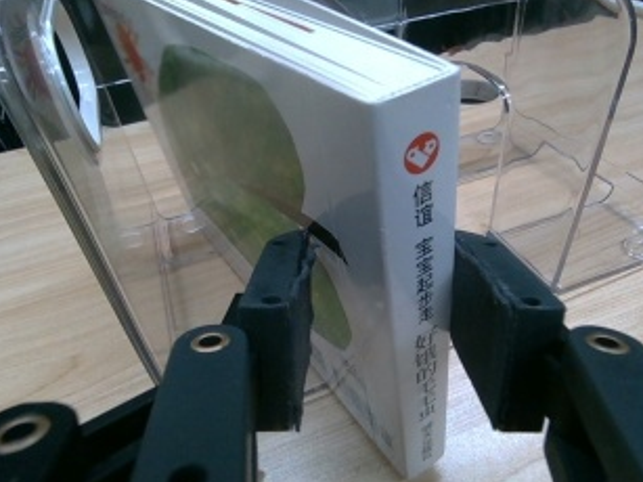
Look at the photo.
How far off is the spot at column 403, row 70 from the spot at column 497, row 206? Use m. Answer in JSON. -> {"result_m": 0.158}
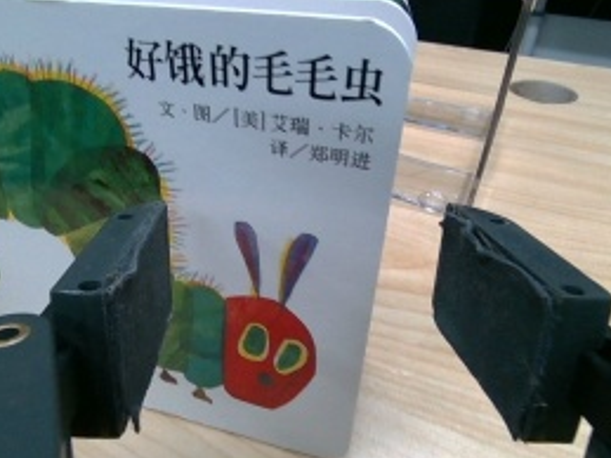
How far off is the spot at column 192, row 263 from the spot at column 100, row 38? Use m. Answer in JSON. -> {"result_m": 0.058}
